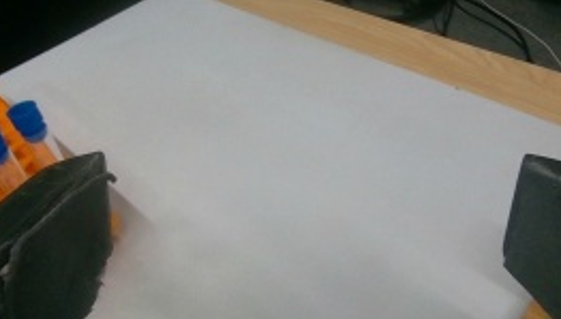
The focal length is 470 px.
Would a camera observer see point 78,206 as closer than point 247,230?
Yes

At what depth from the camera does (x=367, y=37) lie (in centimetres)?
50.9

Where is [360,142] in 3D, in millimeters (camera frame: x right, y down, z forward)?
(62, -13, 366)

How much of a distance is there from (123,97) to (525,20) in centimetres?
161.9

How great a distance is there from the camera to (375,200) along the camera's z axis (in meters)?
0.324

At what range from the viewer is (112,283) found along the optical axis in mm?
296

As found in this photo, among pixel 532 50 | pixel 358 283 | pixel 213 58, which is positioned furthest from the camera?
pixel 532 50

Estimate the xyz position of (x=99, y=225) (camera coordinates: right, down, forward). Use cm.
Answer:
(-3.3, 1.2, 8.5)

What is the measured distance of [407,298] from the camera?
271 millimetres

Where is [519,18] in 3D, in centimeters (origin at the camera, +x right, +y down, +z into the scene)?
(83.9, -49.8, 165.8)

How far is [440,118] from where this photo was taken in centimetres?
37.5

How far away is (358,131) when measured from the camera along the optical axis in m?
0.374

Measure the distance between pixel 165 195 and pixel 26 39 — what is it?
0.892 m

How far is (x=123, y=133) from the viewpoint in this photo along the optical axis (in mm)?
403

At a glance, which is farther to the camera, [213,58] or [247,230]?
[213,58]

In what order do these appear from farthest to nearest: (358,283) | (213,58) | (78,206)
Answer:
(213,58)
(358,283)
(78,206)

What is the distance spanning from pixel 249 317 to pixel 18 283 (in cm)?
22.5

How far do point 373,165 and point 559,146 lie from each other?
5.26 inches

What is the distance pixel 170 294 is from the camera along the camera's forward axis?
287 mm

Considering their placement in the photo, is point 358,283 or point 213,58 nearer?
point 358,283

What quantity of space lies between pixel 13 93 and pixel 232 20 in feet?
0.808

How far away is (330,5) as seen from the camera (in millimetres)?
571

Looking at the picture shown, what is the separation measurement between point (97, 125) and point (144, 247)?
15.4 centimetres
